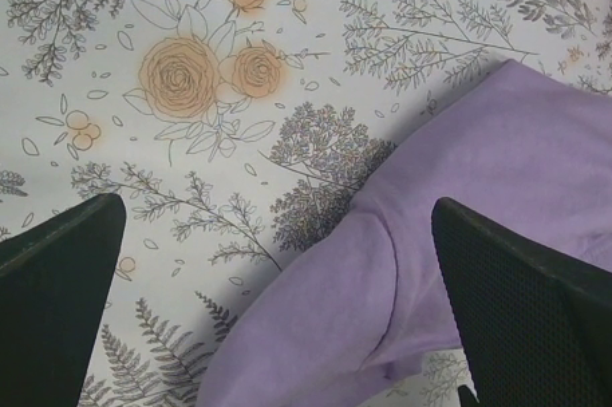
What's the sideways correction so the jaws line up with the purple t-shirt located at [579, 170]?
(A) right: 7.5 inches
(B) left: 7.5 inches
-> A
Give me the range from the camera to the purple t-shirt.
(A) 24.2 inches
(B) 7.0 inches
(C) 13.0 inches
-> C
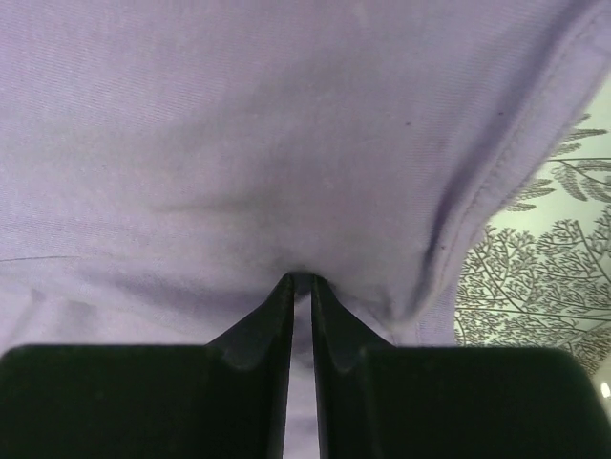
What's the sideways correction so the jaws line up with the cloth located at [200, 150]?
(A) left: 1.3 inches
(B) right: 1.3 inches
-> A
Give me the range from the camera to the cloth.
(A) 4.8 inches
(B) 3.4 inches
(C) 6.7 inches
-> A
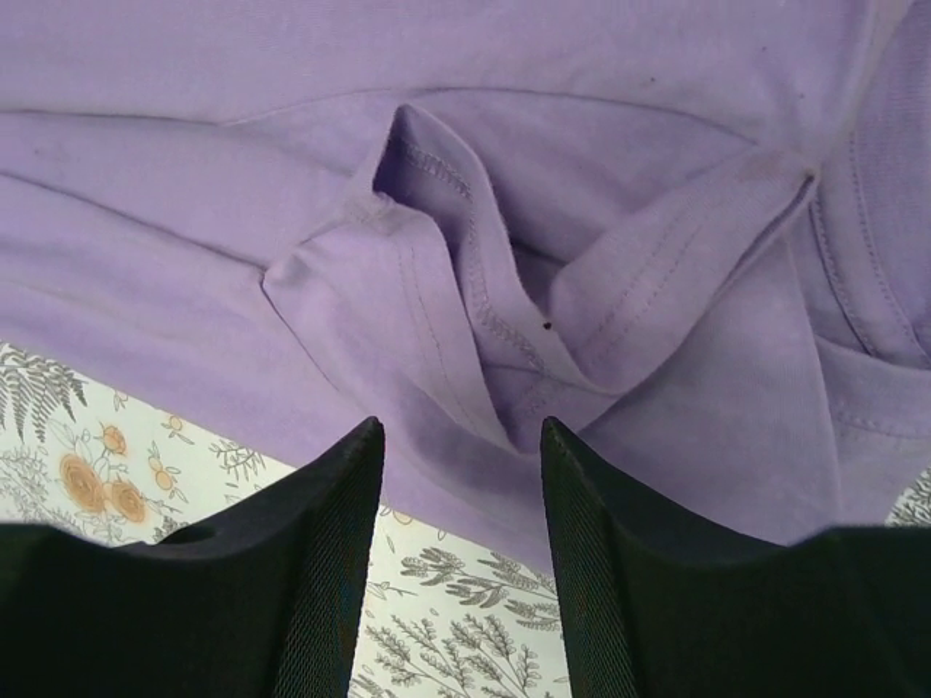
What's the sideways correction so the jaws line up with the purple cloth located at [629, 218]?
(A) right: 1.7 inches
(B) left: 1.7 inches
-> A
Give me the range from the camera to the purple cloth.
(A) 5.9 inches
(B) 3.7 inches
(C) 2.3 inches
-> A
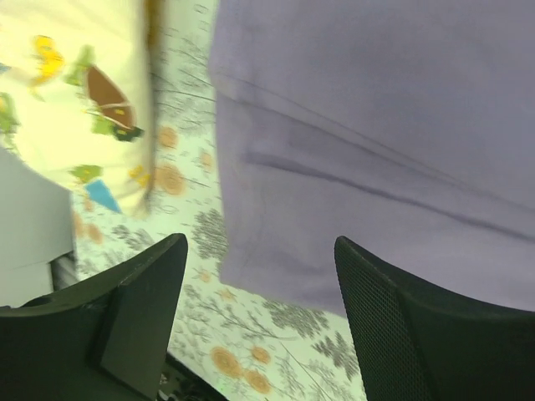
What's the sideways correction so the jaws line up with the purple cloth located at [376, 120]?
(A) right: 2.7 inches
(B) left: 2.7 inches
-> A
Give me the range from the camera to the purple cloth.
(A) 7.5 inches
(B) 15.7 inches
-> A
